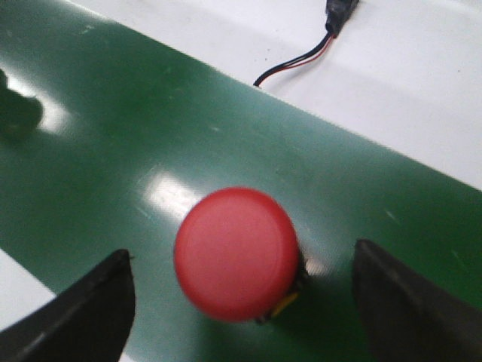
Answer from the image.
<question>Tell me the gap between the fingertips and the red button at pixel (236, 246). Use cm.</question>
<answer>1.7</answer>
